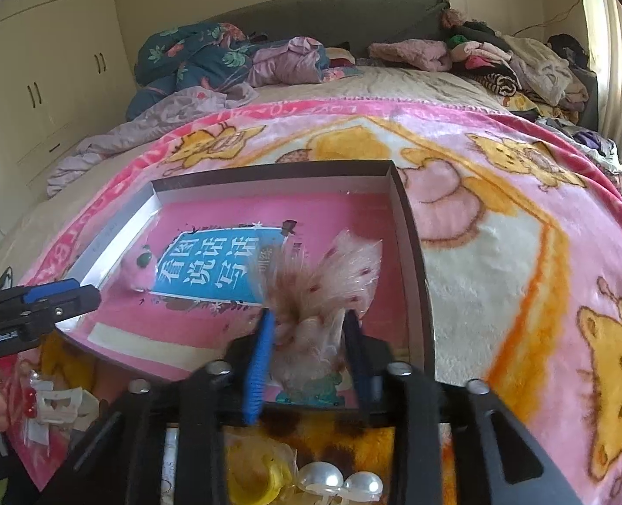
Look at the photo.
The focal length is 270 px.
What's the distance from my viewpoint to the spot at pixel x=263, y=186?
0.284 m.

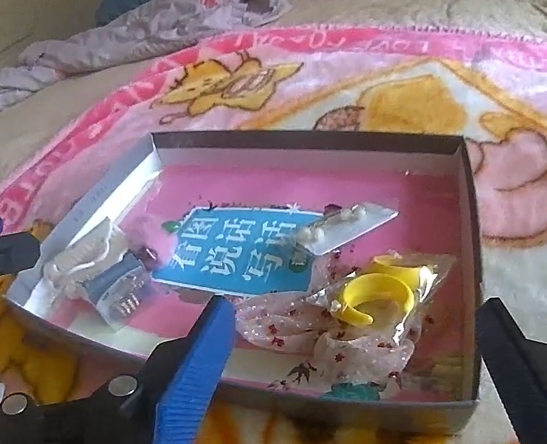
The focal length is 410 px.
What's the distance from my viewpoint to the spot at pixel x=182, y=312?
0.261 m.

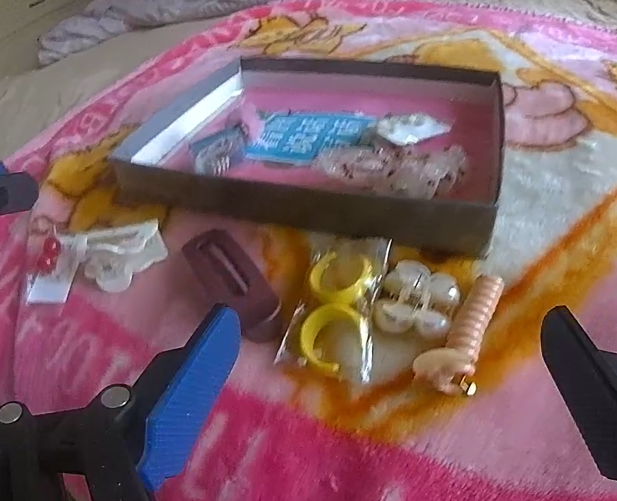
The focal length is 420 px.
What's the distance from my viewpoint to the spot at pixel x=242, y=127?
0.345 m.

